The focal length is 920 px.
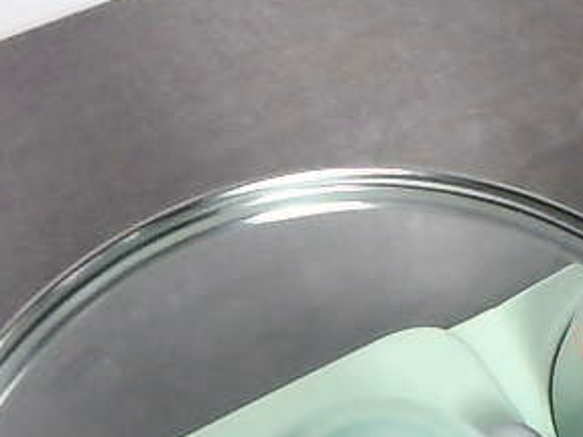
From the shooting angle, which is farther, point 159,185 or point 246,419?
point 159,185

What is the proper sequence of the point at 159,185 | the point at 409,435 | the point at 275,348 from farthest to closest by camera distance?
1. the point at 159,185
2. the point at 275,348
3. the point at 409,435

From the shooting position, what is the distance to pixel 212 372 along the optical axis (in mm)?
452

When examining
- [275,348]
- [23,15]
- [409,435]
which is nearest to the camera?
[409,435]

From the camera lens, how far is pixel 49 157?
542mm

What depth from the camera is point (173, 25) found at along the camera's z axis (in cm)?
59.4

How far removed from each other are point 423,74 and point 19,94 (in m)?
0.238

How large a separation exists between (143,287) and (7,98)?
1.386ft

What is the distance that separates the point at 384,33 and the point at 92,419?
0.964 feet

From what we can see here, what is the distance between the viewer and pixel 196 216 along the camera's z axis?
0.179m

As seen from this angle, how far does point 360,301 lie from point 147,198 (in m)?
0.139

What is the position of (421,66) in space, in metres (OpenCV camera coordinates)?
(0.079, -0.093, 0.567)

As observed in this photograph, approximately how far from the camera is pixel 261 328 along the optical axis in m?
0.462

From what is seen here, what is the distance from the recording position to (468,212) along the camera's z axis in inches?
7.16

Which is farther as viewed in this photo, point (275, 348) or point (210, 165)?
point (210, 165)

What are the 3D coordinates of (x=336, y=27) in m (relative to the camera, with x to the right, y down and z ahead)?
(0.028, -0.118, 0.587)

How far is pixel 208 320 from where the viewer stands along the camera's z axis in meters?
0.464

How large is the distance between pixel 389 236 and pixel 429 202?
11.54 inches

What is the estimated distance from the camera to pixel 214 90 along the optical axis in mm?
563

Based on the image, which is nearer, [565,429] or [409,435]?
[409,435]

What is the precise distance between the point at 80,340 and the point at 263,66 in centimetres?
41.8

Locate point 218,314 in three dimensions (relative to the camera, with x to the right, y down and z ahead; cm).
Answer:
(-3.7, 4.8, 46.6)

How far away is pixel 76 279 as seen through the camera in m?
0.171
